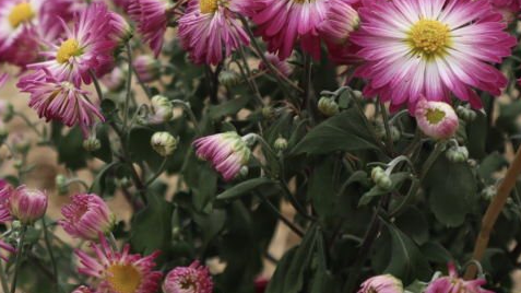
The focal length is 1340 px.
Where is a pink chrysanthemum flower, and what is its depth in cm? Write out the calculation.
Position in the image: (430, 45)
Opposite edges: (353, 42), (511, 48)
Size in the image = sqrt((511 - 353)^2 + (48 - 42)^2) = 158 px
Real size: about 5.9 cm
Depth = focal length * real size / size in the image = 1340 * 5.9 / 158 = 50.0 cm
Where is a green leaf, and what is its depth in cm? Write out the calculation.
Position in the image: (338, 136)
Opposite edges: (292, 150), (367, 128)
Size in the image = sqrt((367 - 292)^2 + (150 - 128)^2) = 78 px
Real size: about 2.9 cm
Depth = focal length * real size / size in the image = 1340 * 2.9 / 78 = 49.8 cm
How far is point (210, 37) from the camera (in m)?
0.507
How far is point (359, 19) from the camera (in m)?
0.498
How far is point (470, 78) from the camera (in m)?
0.492
